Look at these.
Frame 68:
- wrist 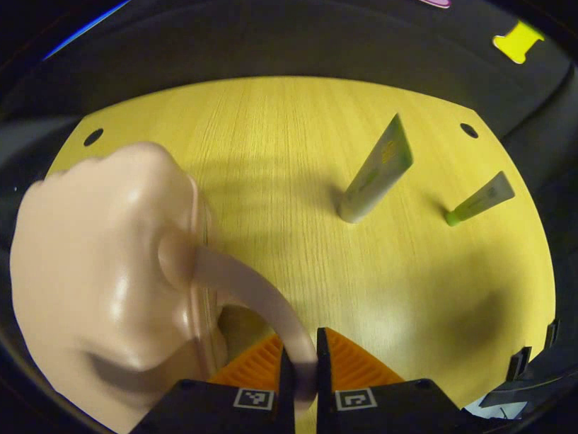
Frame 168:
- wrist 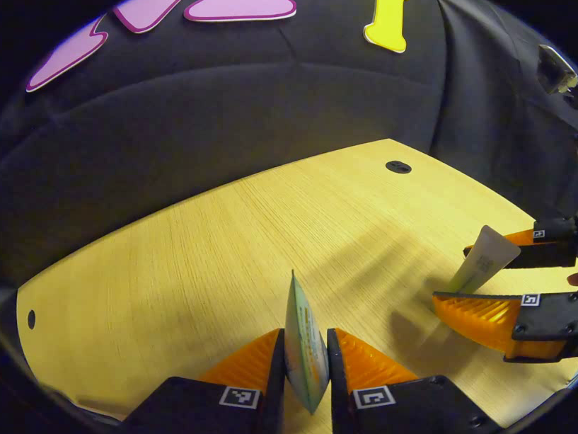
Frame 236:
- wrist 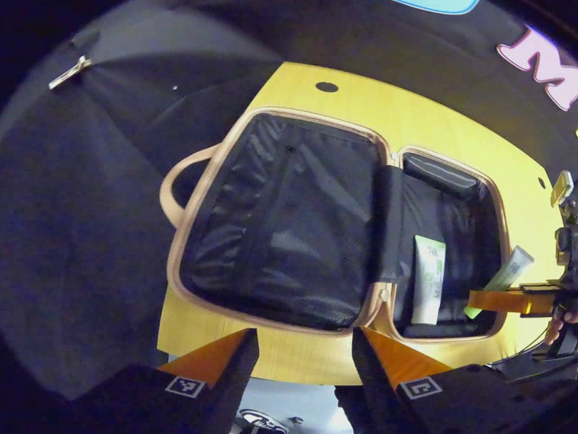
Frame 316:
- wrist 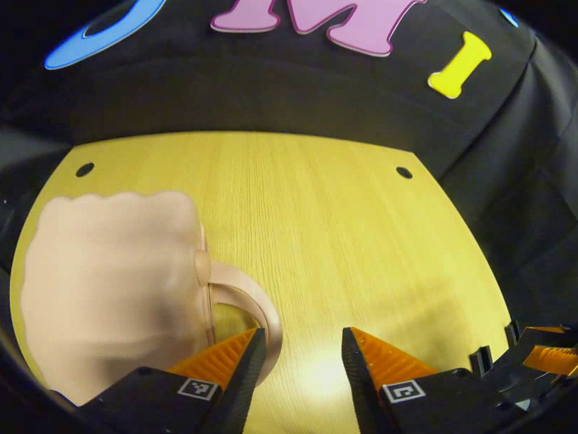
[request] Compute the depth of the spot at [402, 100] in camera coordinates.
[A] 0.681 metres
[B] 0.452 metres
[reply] [B] 0.452 metres
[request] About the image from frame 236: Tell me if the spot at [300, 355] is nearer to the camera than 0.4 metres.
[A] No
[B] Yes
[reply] [B] Yes
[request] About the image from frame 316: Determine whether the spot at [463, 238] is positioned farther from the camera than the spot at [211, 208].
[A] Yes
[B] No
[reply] [A] Yes
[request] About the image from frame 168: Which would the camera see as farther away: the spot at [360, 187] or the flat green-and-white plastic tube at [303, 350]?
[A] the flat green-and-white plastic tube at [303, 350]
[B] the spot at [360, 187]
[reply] [B] the spot at [360, 187]
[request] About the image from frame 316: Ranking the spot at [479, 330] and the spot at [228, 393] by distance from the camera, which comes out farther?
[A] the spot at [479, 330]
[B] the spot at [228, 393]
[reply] [A] the spot at [479, 330]
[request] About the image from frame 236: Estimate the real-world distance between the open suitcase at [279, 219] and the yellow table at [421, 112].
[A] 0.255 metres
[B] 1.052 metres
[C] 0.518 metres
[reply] [C] 0.518 metres
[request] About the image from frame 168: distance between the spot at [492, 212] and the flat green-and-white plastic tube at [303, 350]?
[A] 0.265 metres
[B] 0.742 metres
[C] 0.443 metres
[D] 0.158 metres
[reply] [C] 0.443 metres
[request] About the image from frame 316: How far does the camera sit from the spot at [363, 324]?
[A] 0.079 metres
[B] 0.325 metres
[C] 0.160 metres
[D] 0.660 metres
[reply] [B] 0.325 metres
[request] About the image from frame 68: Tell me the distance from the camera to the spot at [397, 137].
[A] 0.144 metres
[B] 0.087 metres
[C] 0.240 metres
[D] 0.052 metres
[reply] [A] 0.144 metres
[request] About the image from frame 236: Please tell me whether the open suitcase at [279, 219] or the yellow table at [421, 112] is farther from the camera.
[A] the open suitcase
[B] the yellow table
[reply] [B] the yellow table
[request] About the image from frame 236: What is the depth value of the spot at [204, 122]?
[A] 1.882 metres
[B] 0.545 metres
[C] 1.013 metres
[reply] [B] 0.545 metres
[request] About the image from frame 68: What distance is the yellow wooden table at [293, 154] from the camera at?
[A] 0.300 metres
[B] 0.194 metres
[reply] [A] 0.300 metres
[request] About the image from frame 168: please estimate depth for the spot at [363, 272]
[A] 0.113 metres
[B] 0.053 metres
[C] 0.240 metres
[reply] [C] 0.240 metres
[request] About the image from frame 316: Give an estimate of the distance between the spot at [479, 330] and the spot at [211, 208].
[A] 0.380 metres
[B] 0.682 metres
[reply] [B] 0.682 metres
